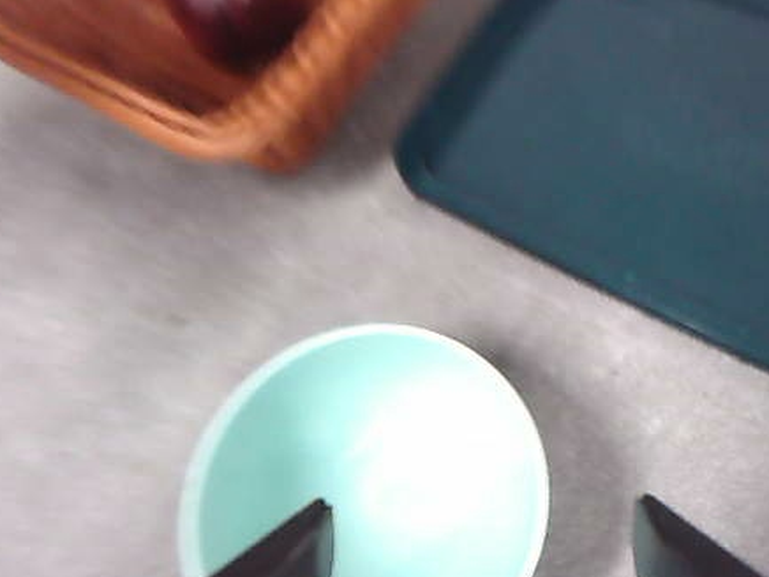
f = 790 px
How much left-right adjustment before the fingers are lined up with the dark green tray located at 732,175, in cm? right 10.4
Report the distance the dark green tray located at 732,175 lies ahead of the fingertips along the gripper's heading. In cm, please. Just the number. 22.9
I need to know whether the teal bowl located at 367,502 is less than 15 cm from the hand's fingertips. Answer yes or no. no
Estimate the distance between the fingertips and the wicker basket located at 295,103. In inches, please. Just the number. 9.6
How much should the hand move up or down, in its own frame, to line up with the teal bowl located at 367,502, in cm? down 10.1
